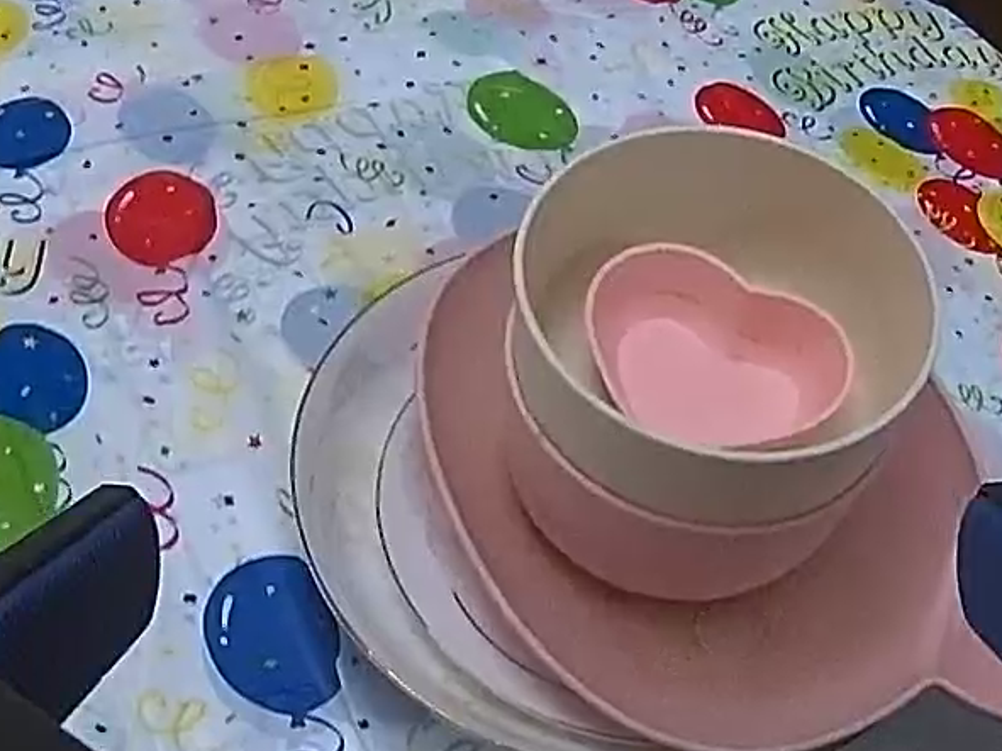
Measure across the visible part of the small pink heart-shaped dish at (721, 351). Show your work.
True size ≈ 7.7 cm
Opposite edges: (586, 300), (834, 416)
Size in pixels = √((834 - 586)² + (416 - 300)²) = 274 px
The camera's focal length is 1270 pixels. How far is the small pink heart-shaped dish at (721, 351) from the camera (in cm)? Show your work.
Depth = focal length × true size / size in pixels = 1270 × 7.7 / 274 = 35.7 cm
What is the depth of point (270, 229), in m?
0.470
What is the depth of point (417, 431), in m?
0.381
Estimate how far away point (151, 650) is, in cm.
33.1
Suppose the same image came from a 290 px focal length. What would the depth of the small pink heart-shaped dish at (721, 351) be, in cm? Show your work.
Depth = focal length × true size / size in pixels = 290 × 7.7 / 274 = 8.1 cm
